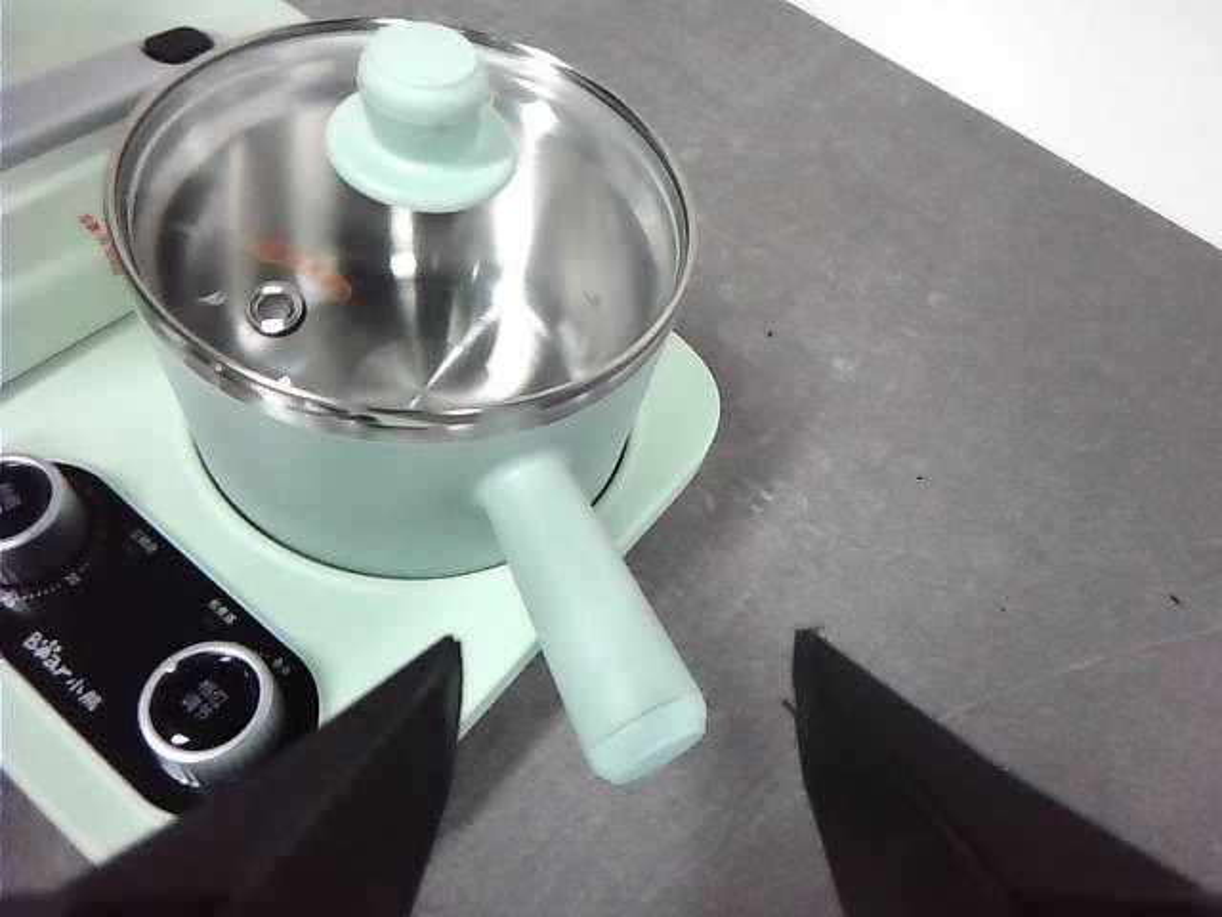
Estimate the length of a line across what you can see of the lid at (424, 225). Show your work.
True size ~ 15.3 cm
Edge pixels: (107, 216), (689, 233)
Size in pixels = sqrt((689 - 107)**2 + (233 - 216)**2) = 582 px
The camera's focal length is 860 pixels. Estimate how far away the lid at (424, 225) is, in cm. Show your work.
Depth = focal length * true size / size in pixels = 860 * 15.3 / 582 = 22.6 cm
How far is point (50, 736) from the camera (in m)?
0.230
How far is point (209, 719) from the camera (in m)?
0.223
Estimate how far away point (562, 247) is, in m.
0.253
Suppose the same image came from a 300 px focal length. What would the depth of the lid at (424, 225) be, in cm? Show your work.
Depth = focal length * true size / size in pixels = 300 * 15.3 / 582 = 7.9 cm
